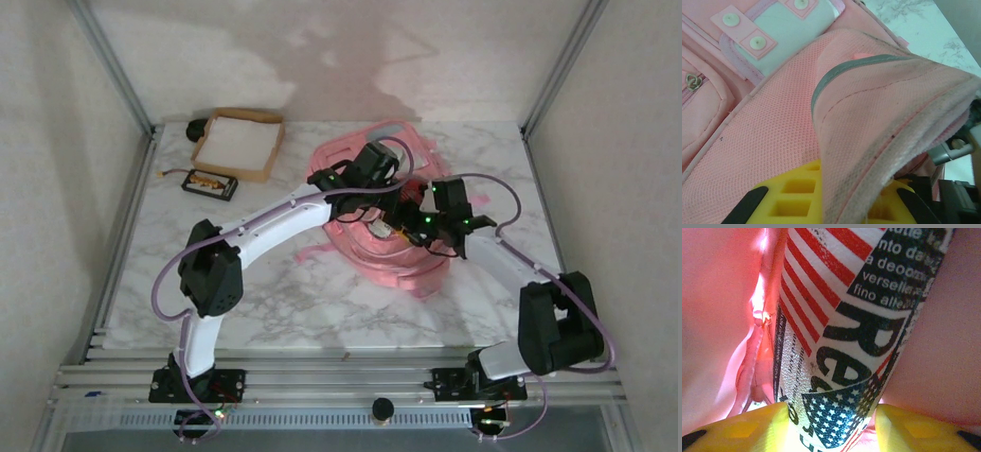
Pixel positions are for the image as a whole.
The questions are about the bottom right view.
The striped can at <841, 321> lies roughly 0.050 meters from the fingertips.
